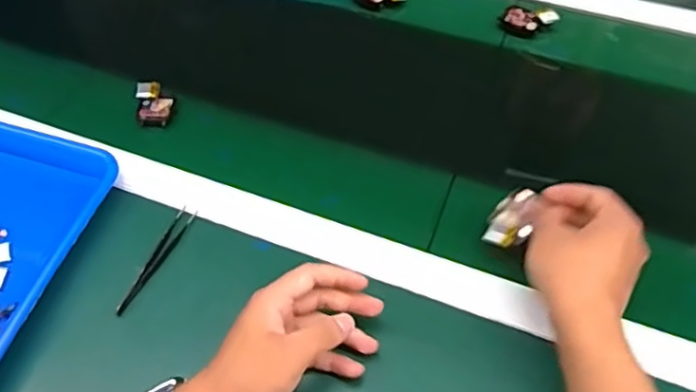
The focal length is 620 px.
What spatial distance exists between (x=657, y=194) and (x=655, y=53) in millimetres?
363

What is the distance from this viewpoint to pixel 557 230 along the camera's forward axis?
1.551 feet

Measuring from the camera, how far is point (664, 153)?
1.177 meters

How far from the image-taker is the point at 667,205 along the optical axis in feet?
3.869

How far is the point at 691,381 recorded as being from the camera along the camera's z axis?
0.495 m

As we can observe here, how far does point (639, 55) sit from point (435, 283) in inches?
22.64

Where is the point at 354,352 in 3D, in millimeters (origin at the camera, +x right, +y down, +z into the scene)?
(3, 118, 467)

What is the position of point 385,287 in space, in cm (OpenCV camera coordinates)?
(2.8, 7.5, 51.3)

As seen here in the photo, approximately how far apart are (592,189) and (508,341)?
5.20 inches

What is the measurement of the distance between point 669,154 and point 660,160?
0.060ft

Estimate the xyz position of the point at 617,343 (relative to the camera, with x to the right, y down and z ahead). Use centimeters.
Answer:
(16.4, 9.2, 40.3)

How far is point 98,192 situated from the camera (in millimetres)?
531

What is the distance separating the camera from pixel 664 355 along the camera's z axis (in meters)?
0.513

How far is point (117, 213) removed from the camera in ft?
1.753

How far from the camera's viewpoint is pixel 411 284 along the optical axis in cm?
51.6

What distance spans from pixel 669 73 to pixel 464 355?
614mm

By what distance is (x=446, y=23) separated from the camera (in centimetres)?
74.8
